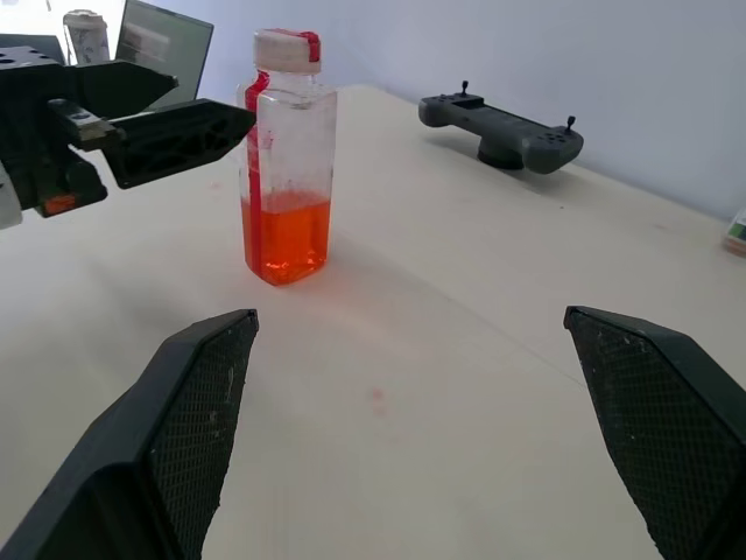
farther from camera (the bottle at x=286, y=195 vs the white cap at x=281, y=49):
the bottle
the white cap at x=281, y=49 to the bottle at x=286, y=195 straight line:
9 cm
the bottle at x=286, y=195 real-world length:
16 cm
